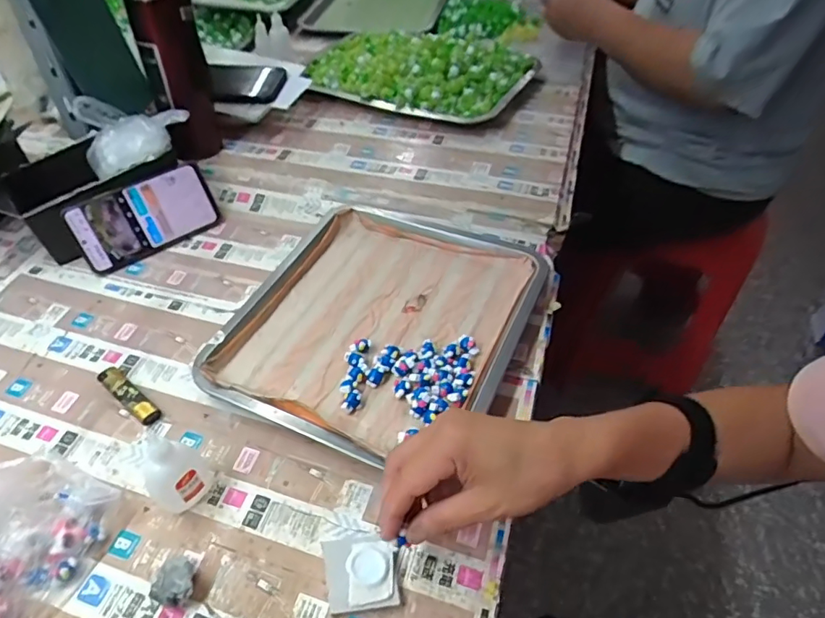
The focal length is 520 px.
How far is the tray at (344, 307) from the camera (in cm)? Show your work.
Edge pixels: (250, 297), (492, 403)
Physical size ~ 26.7 cm
Size in the image = sqrt((492 - 250)**2 + (403 - 297)**2) = 264 px
Depth = focal length * physical size / size in the image = 520 * 26.7 / 264 = 52.6 cm
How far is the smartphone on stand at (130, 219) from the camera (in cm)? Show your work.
Edge pixels: (76, 243), (207, 186)
Physical size ~ 16.8 cm
Size in the image = sqrt((207 - 76)**2 + (243 - 186)**2) = 143 px
Depth = focal length * physical size / size in the image = 520 * 16.8 / 143 = 61.1 cm
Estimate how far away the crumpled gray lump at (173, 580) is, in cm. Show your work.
Edge pixels: (173, 555), (173, 606)
Physical size ~ 3.7 cm
Size in the image = 606 - 555 = 51 px
Depth = focal length * physical size / size in the image = 520 * 3.7 / 51 = 37.7 cm
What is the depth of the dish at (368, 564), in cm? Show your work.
Edge pixels: (345, 564), (392, 564)
Physical size ~ 3.4 cm
Size in the image = 392 - 345 = 47 px
Depth = focal length * physical size / size in the image = 520 * 3.4 / 47 = 37.6 cm
